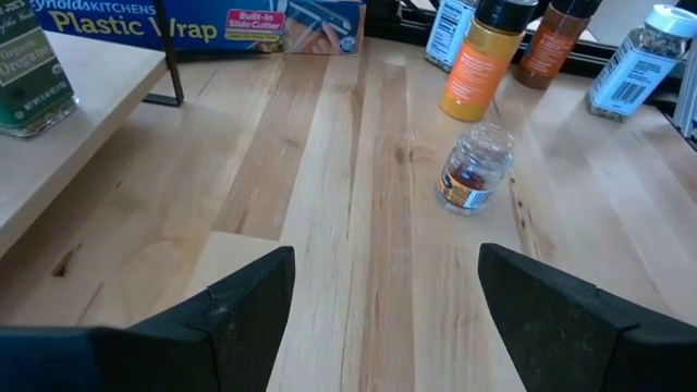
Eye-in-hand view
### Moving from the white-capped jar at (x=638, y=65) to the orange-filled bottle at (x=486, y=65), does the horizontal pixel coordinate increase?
No

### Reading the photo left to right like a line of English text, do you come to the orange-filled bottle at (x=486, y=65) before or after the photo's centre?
After

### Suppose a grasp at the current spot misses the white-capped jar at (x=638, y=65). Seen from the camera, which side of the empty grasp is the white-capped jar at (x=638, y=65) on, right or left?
Right

